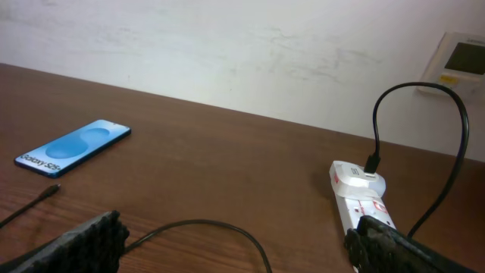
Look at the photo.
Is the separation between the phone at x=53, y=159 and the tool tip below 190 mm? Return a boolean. False
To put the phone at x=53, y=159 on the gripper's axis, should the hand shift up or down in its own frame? Down
